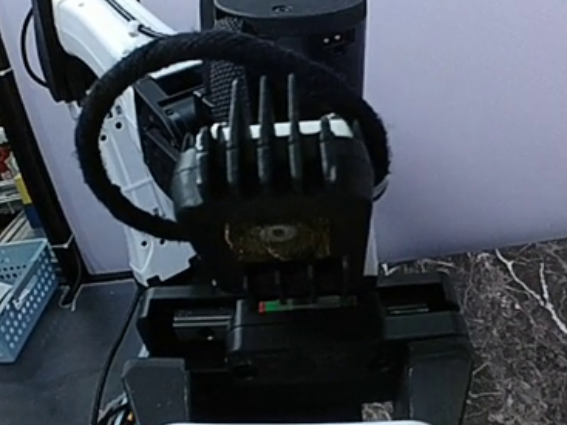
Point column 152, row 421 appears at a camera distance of 5.3 in.
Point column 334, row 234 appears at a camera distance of 4.5 in.
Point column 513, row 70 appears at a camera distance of 25.2 in.
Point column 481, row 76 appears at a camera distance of 25.5 in.
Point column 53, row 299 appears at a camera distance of 31.0 in.
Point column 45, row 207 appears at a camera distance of 29.6 in.
